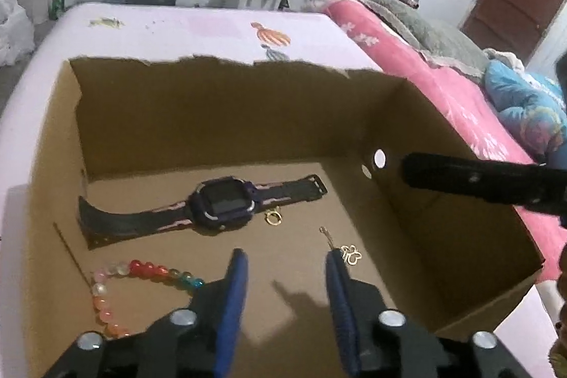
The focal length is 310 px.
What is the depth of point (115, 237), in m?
0.193
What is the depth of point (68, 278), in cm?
12.2
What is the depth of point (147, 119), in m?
0.202
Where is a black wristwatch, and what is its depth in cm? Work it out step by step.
Position in the image: (221, 203)
Opposite edges: (200, 184), (206, 229)
Size in pixels = √((206 − 200)² + (229 − 184)²) = 45 px
True size ≈ 3.4 cm
Distance = focal length × true size ÷ size in pixels = 310 × 3.4 ÷ 45 = 23.4 cm
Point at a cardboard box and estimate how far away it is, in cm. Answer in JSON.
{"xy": [133, 135], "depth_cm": 20.7}
